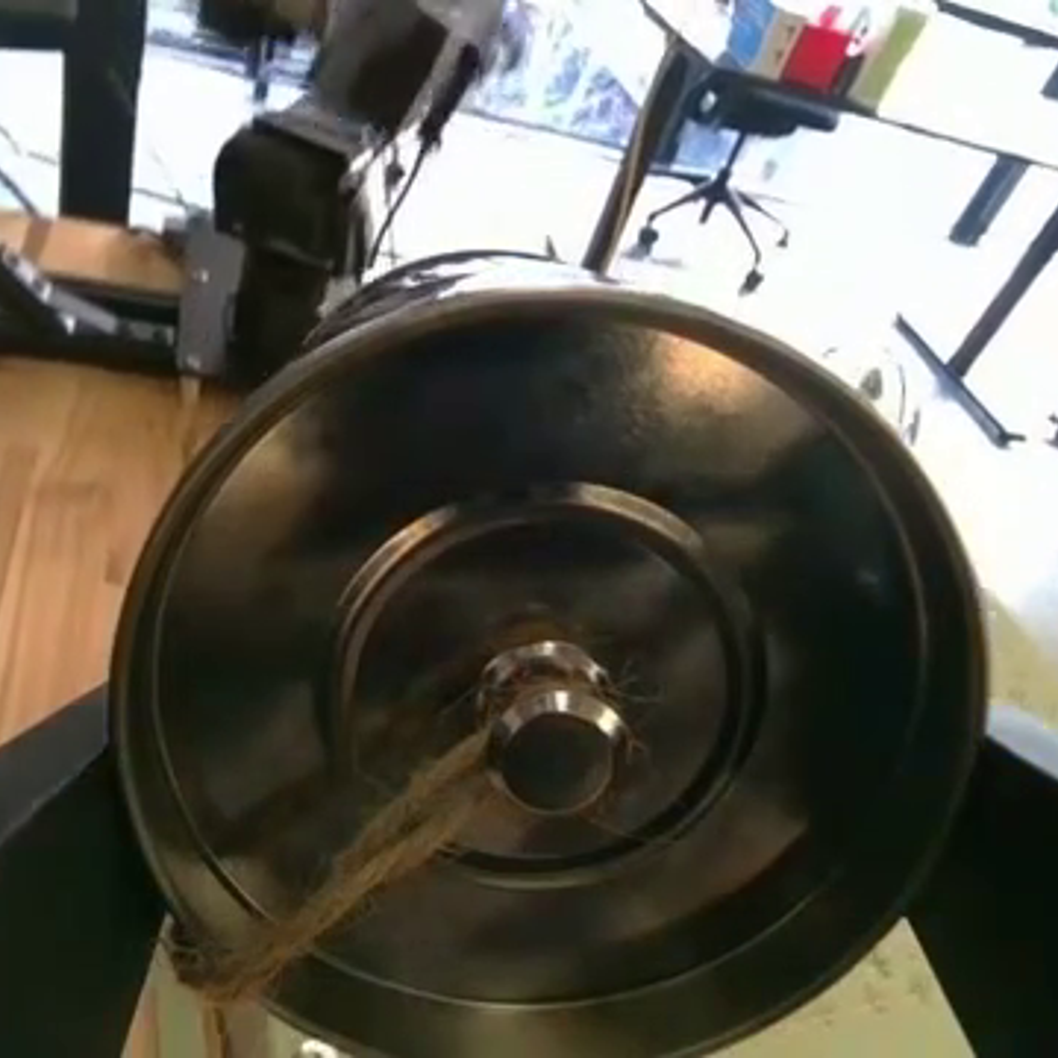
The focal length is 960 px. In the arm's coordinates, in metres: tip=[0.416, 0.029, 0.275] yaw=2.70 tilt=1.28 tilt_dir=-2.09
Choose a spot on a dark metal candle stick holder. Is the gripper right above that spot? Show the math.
Dark metal candle stick holder: pixel (553, 692)
Going straight down, the gripper lands: below the picture
Gap right in the picture ≈ -0.007 m
Gap up in the picture ≈ -0.022 m (measured parallel to the ground, though from here the point appears above the landing spot)
Picture right, in the arm's axes = (cos(yaw), sin(yaw)) = (cos(2.70), sin(2.70)) = (-0.904, 0.427)
Picture up, in the arm's axes = (-sin(yaw), cos(yaw)) = (-0.427, -0.904)
Move = gap right · picture right + gap up · picture up = -0.007 · (-0.904, 0.427) + (-0.022) · (-0.427, -0.904) = (0.016, 0.017) m
Target = tip + move = (0.416, 0.029) + (0.016, 0.017) = (0.432, 0.046) m
Length of the move = √(0.016² + 0.017²) = 0.023 m
Lined up (within 0.02 m)? 0.023 ≥ 0.02, so no
